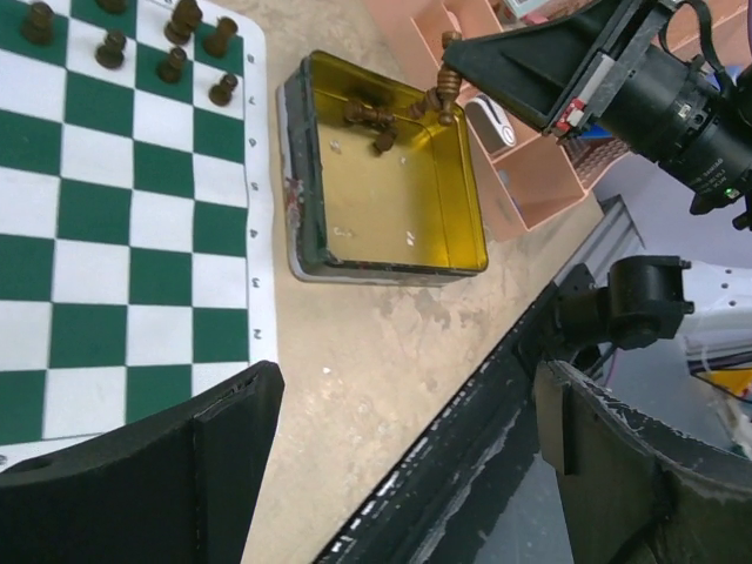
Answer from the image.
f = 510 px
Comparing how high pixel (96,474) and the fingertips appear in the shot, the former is lower.
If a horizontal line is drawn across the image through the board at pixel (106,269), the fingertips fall below it.
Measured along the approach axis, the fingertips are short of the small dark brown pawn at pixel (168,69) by 0.26 m.
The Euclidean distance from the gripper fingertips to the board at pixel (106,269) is 0.25 m.
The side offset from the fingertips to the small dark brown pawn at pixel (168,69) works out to 0.18 m left.
